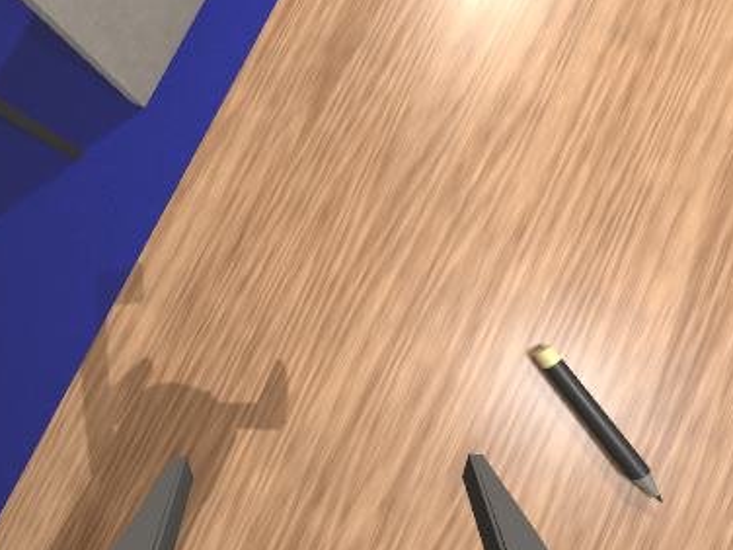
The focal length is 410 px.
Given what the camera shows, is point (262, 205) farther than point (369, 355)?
Yes

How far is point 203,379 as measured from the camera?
349 millimetres

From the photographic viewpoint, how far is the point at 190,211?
379 millimetres

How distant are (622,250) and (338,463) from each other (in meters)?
0.278

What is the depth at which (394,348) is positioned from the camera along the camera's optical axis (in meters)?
0.343

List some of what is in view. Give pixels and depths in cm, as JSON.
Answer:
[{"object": "marker", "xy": [597, 420], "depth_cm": 31.1}]

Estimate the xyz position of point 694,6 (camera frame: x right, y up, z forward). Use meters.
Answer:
(0.268, 0.222, 0.378)

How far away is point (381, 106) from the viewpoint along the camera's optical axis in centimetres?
38.4

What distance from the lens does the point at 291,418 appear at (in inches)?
13.32

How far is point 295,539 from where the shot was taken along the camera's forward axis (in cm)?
32.1

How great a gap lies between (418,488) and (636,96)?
0.361 meters

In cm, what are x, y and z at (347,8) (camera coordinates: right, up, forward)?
(-2.2, 26.0, 40.6)

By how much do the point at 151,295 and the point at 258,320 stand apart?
0.109 metres

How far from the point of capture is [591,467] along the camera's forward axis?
1.047 ft

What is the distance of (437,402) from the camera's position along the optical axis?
334mm

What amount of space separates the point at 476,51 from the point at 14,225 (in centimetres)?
146.9
